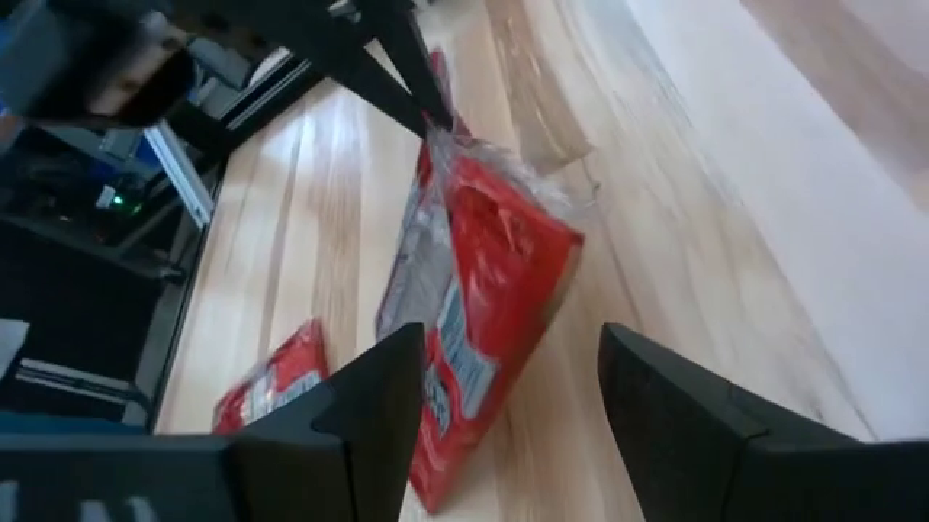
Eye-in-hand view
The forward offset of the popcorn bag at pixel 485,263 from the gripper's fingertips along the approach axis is 10mm.
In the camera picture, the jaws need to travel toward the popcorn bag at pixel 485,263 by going up.
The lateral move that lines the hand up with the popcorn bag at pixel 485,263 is 7mm to the left.
